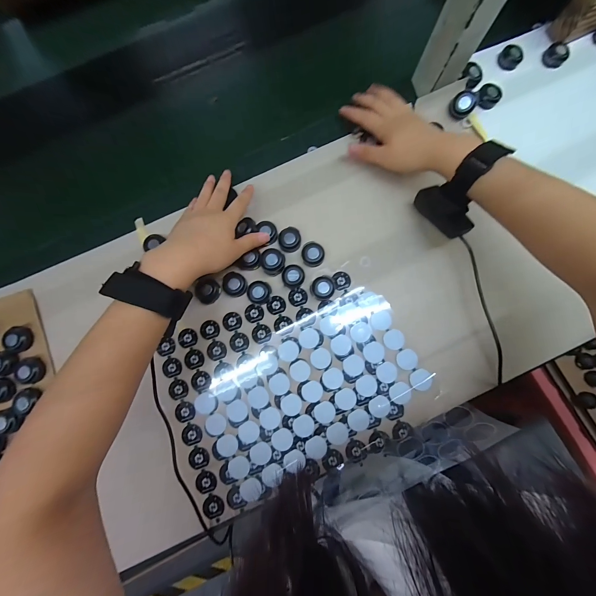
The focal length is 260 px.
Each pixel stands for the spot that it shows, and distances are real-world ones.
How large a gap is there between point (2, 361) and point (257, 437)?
32.2cm

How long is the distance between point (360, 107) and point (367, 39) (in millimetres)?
375

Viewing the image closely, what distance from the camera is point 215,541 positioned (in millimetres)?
288

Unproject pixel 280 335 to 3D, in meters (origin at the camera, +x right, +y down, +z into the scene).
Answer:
(-0.021, 0.046, 0.318)

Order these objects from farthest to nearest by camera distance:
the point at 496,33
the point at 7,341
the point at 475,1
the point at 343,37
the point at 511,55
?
the point at 343,37 > the point at 496,33 > the point at 511,55 > the point at 7,341 > the point at 475,1

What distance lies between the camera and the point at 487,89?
33.9 cm

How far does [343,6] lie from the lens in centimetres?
51.0

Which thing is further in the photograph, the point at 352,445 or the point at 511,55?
the point at 511,55

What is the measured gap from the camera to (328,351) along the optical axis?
314 mm

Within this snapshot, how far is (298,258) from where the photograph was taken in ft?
1.08

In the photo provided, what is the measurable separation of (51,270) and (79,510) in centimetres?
29.4

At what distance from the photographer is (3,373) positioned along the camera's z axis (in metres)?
0.31

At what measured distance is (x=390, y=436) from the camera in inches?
11.73

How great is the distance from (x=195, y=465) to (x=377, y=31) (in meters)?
0.83

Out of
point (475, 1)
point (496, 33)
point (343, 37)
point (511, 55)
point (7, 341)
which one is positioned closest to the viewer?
point (475, 1)

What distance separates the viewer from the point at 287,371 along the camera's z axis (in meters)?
0.31

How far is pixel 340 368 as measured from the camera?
1.020 ft

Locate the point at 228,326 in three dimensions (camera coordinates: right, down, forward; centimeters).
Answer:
(-8.6, 3.6, 32.1)

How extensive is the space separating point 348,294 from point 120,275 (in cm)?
23.8

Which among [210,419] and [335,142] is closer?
[210,419]

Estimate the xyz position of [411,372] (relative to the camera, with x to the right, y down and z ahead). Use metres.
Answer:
(0.136, 0.089, 0.307)

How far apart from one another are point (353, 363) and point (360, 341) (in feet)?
0.09
